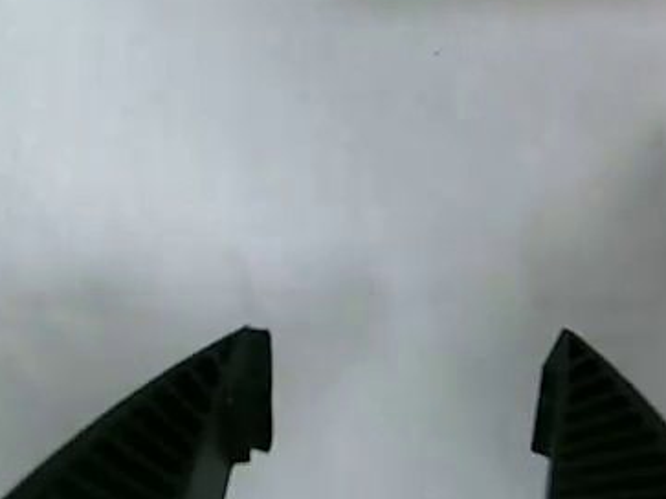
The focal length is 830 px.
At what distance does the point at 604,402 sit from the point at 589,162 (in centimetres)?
7.5

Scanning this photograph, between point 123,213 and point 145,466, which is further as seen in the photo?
point 123,213

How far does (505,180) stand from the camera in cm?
17.4

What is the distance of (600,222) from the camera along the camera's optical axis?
172mm

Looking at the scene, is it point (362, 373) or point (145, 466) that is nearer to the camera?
point (145, 466)

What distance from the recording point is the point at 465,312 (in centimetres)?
17.0

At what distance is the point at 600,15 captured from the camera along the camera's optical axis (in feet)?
0.592

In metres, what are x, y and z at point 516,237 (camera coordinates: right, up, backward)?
(0.038, 0.002, -0.172)

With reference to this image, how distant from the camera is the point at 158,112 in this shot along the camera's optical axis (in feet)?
0.589

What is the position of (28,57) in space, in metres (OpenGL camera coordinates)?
(-0.068, 0.043, -0.183)

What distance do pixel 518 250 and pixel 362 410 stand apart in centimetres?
4.6

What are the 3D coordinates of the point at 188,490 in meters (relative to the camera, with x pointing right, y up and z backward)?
(-0.017, -0.028, -0.098)

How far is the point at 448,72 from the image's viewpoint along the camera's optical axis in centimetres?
17.9

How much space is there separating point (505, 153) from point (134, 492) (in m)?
0.110

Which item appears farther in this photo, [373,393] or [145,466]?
[373,393]

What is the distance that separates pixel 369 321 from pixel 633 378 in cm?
5.3

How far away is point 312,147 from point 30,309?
0.069m

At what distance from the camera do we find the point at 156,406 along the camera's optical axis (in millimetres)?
113

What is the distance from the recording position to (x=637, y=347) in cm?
16.7

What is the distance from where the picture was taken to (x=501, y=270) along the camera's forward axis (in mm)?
171

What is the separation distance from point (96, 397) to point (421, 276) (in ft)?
0.233
